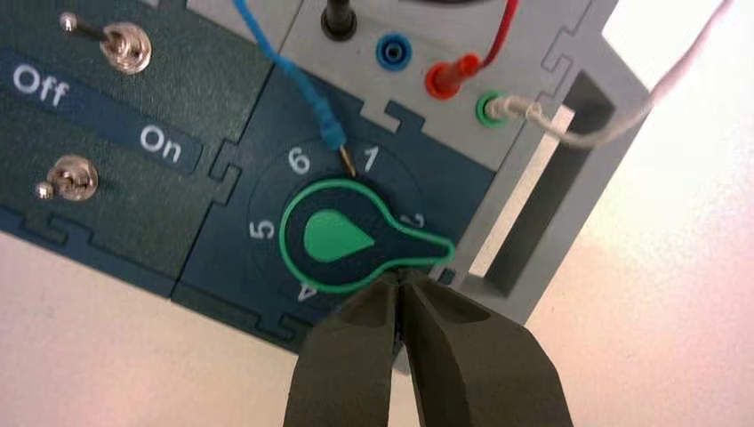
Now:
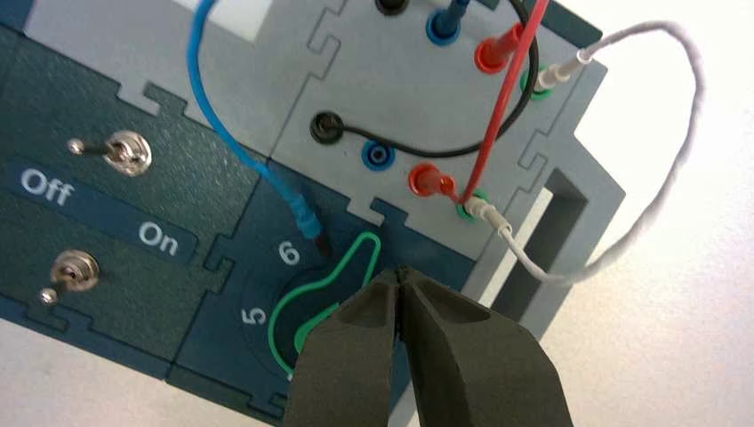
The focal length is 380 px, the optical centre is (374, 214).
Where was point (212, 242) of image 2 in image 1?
[218, 148]
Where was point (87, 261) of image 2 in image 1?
[86, 168]
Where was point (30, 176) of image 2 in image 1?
[22, 73]
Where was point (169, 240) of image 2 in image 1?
[172, 146]
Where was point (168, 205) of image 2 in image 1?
[170, 107]
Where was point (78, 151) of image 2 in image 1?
[70, 28]
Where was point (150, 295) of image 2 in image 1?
[153, 206]
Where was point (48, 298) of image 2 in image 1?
[44, 193]
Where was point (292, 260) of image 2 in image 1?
[303, 168]
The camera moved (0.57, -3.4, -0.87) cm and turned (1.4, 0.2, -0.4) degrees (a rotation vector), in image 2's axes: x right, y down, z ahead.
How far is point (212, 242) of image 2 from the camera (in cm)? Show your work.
In image 1: (218, 148)
Lens distortion: small
Without the rotation = (218, 148) rotated by (-1.4, -0.2, 0.4) degrees = (218, 156)
Parallax in y = 156 - 242 = -86 px
Pixels from centre = 156 - 214 = -58 px
Depth = (focal length * move down - pixels from centre * move ahead) / parallax = (380 * (-3.4) - (-58) * (-0.87)) / (-86) = (-1292 - 50.46) / (-86) = -1342.46 / (-86) = 15.6 cm
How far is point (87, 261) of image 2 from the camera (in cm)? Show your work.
In image 1: (86, 168)
Lens distortion: small
Without the rotation = (86, 168) rotated by (-1.4, -0.2, 0.4) degrees = (85, 175)
Parallax in y = 175 - 261 = -86 px
Pixels from centre = 175 - 214 = -39 px
Depth = (focal length * move down - pixels from centre * move ahead) / parallax = (380 * (-3.4) - (-39) * (-0.87)) / (-86) = (-1292 - 33.93) / (-86) = -1325.93 / (-86) = 15.4 cm
